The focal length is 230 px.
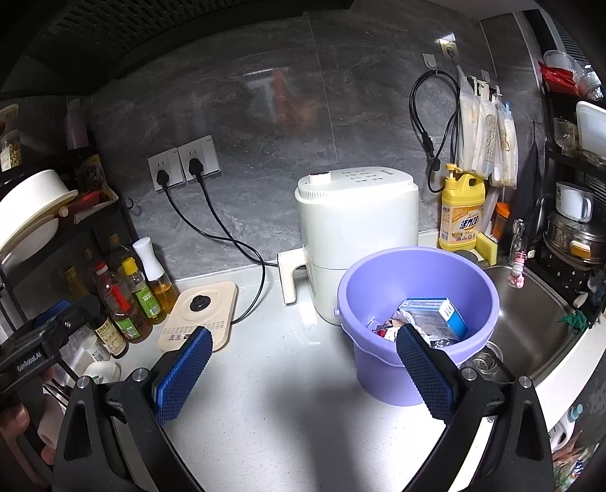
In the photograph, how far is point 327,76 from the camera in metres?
0.395

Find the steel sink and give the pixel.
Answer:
(530, 333)

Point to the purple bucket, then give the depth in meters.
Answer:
(383, 375), 0.228 meters

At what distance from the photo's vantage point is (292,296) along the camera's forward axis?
19.01 inches

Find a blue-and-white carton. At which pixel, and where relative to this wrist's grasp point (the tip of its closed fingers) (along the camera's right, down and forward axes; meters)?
[434,316], offset (0.171, 0.038, 0.135)

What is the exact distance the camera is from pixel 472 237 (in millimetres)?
529

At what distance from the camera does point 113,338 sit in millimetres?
396

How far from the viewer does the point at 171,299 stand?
545mm

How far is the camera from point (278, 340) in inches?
16.98

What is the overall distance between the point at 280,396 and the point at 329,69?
2.126 feet

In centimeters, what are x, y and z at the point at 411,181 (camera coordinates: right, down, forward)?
(16.6, -12.1, 31.5)

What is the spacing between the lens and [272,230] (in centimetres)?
56.3

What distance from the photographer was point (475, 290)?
242 millimetres

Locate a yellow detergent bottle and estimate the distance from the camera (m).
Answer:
(462, 212), 0.491 m

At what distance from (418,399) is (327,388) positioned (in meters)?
0.142

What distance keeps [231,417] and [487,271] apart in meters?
0.666

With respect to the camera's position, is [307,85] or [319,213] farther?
[307,85]

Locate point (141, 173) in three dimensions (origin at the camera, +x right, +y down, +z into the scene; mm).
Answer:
(-399, -214, 444)

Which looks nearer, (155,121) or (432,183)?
(155,121)

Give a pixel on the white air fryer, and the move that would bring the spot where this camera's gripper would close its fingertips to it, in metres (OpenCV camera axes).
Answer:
[358, 235], offset (0.078, -0.072, 0.197)

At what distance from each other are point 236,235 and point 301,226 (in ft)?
0.766

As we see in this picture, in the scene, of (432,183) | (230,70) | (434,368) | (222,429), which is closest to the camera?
(434,368)
